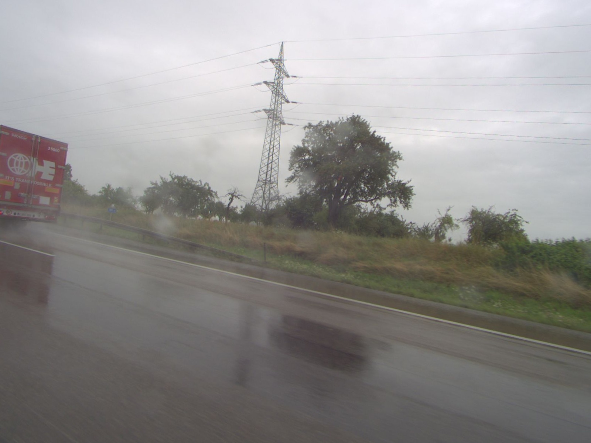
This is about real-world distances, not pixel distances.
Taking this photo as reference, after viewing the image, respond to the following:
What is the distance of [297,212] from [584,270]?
51025mm

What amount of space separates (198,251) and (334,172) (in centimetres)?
2087

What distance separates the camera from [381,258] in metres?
17.3

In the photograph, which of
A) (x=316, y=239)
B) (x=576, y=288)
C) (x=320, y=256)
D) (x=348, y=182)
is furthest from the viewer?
(x=348, y=182)

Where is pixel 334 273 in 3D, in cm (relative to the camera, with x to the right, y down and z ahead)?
(154, 197, 1446)

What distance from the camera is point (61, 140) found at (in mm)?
14705

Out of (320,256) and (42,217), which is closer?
(42,217)

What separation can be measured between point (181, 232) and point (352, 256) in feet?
36.4

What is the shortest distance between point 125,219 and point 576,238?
25460mm

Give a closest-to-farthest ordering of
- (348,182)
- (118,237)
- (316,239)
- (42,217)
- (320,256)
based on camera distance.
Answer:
(42,217)
(320,256)
(316,239)
(118,237)
(348,182)

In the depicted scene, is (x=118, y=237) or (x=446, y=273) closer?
(x=446, y=273)

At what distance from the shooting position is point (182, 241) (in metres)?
18.3

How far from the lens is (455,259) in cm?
1659

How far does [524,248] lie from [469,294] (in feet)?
13.2

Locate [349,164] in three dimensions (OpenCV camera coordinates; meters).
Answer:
(4.88, -4.94, 33.41)

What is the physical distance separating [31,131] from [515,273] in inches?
784

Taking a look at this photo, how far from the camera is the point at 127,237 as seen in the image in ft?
65.6

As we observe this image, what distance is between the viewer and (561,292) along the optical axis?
13.5 metres

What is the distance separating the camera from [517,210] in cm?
5508

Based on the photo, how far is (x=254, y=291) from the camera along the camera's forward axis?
8614 millimetres

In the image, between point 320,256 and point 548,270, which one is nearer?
point 548,270

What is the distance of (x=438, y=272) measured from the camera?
15410mm

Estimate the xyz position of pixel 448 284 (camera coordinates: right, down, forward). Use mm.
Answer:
(6141, 2438, 14926)
